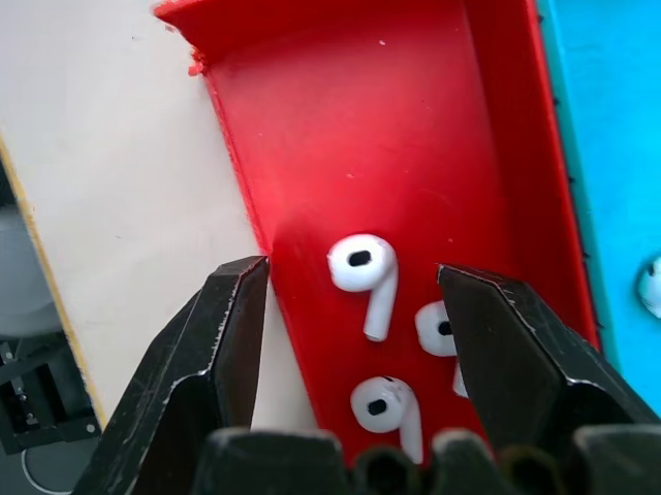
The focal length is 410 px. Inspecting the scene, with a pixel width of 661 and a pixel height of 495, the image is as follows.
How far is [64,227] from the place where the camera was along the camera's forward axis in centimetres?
11.2

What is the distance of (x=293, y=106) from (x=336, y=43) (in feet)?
0.06

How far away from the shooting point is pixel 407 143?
0.344 feet

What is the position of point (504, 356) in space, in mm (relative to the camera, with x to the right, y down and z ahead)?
(32, 20, 73)

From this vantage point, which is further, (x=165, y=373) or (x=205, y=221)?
(x=205, y=221)

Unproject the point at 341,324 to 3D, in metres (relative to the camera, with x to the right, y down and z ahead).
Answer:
(0.004, 0.021, 0.110)

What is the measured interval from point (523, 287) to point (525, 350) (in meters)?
0.01

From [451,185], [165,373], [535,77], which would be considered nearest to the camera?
[165,373]

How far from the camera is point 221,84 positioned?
10.4 centimetres

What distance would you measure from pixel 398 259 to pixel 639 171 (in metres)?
0.06

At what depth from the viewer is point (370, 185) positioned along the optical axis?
0.11 metres

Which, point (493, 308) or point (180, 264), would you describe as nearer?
point (493, 308)

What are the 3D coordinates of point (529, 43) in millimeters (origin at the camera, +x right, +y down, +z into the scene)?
(41, -41, 81)

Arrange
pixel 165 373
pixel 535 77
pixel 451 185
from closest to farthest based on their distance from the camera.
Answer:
pixel 165 373, pixel 535 77, pixel 451 185

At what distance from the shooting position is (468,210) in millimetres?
106

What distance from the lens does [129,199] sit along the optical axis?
0.361ft

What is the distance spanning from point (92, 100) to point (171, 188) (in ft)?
0.10

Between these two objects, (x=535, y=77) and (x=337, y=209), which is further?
(x=337, y=209)

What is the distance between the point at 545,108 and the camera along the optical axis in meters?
0.08

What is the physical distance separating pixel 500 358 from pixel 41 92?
0.13 m

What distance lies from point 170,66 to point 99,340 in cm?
7.9

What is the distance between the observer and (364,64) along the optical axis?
0.335 ft

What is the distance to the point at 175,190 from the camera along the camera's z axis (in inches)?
4.27
